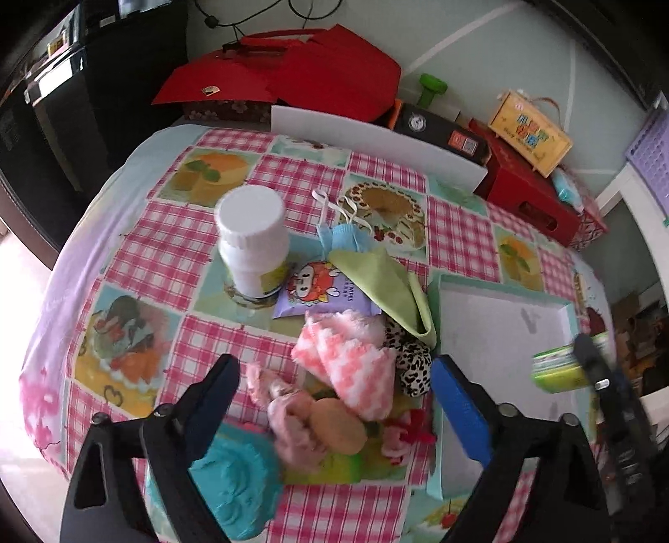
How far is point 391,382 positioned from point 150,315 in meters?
0.23

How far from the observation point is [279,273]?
0.22 m

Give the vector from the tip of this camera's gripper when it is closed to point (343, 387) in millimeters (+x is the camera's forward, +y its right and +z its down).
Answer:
(40, 8, 35)

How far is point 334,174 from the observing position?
33.1cm

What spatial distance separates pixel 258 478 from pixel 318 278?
6.67 inches

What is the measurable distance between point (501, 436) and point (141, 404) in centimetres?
26.9

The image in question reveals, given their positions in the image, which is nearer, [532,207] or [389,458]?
[389,458]

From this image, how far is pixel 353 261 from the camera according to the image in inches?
8.75

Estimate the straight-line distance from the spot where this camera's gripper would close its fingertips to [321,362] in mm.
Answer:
74

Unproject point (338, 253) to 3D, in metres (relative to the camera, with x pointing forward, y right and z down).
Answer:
(0.232, 0.004, -0.031)

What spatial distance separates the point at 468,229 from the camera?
337mm

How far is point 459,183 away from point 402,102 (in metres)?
0.18

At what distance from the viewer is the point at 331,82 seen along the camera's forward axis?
1.032ft

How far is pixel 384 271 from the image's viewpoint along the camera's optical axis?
0.21 meters

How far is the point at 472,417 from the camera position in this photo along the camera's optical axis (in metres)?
0.07

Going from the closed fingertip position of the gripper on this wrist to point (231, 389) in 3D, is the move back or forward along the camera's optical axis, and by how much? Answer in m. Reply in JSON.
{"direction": "back", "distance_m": 0.032}

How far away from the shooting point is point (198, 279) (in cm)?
24.1

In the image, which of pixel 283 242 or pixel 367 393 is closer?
pixel 367 393

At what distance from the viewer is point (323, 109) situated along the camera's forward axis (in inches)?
14.21

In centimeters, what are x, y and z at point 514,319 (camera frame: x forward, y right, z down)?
(28.2, 24.4, 4.4)

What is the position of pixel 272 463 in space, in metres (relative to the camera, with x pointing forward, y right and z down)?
(0.119, -0.035, 0.101)

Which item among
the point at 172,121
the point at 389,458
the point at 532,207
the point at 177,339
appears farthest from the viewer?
the point at 172,121

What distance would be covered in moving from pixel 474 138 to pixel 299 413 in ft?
1.60

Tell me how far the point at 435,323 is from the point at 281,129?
408mm

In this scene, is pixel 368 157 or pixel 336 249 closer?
pixel 336 249

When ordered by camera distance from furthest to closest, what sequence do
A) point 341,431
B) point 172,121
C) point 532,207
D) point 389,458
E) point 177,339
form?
1. point 172,121
2. point 532,207
3. point 177,339
4. point 389,458
5. point 341,431

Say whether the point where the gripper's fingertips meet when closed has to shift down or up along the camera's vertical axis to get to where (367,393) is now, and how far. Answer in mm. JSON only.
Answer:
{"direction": "down", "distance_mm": 40}
